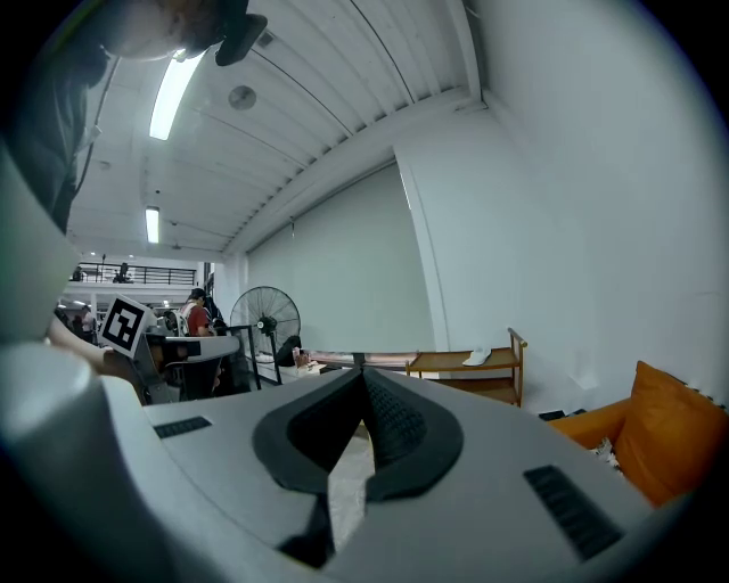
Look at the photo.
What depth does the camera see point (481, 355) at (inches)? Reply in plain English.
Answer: The z-distance from the camera to point (481, 355) is 34.6 inches.
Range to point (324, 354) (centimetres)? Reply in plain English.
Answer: Measured from the camera, point (324, 354) is 218.1 centimetres away.
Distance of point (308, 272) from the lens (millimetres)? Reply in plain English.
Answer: Along the camera's viewing axis, point (308, 272) is 2167 millimetres out.
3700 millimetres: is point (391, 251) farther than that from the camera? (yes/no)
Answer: no
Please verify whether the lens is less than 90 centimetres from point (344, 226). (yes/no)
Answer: no
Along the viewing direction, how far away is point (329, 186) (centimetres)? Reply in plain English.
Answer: In this image, the depth of point (329, 186) is roughly 190.6 centimetres.
